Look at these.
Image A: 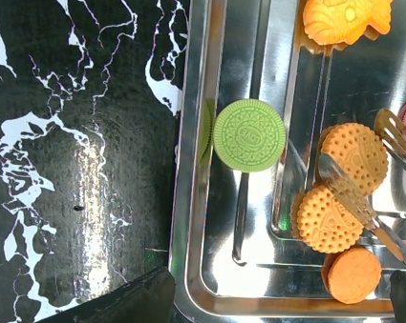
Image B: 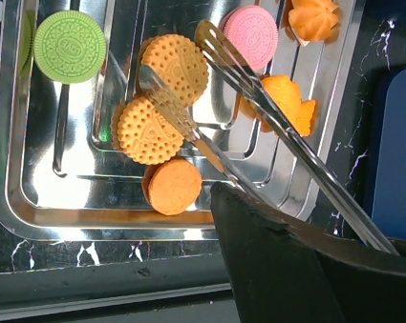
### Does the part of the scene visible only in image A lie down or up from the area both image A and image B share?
Up

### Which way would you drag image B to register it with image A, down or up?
Down

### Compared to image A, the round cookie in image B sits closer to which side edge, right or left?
Left

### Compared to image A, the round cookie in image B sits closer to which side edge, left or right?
Left

